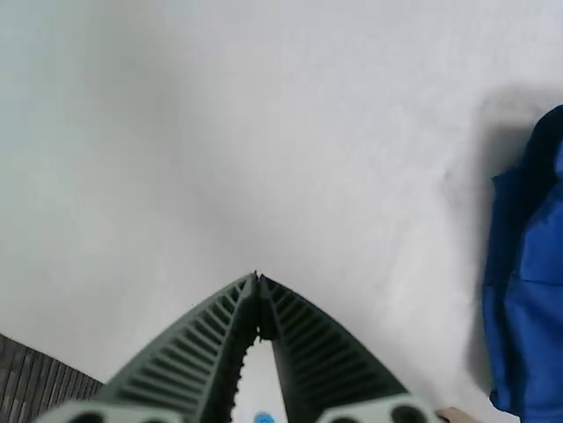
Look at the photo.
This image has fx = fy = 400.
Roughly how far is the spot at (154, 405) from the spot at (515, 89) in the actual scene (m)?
0.26 metres
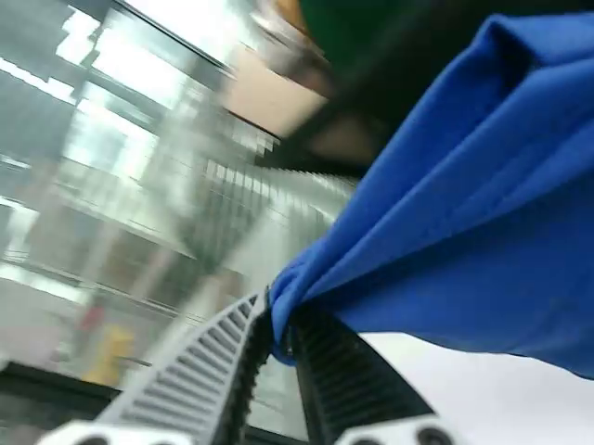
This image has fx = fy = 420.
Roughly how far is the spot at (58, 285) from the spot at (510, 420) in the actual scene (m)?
1.16 metres
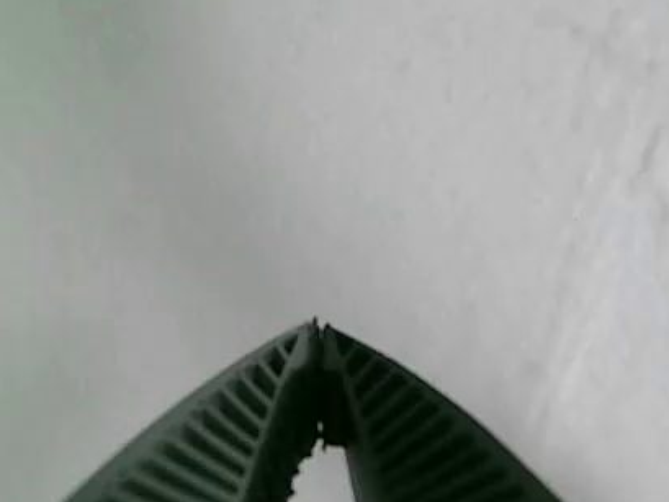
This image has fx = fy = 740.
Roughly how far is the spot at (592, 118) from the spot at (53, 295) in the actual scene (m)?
0.22 metres
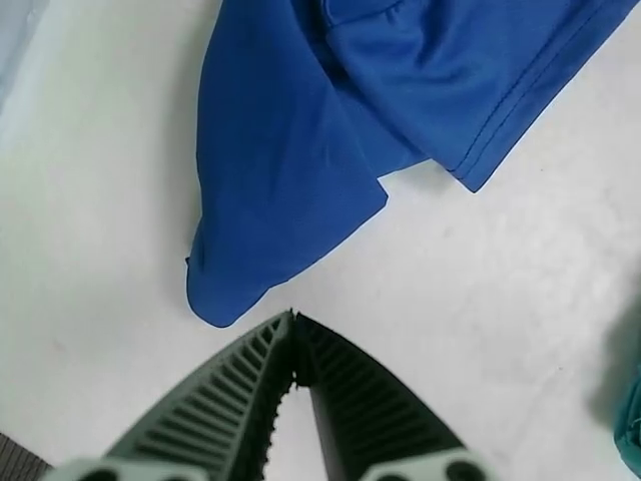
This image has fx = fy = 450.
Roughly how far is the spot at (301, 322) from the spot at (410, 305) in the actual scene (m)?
0.12 metres
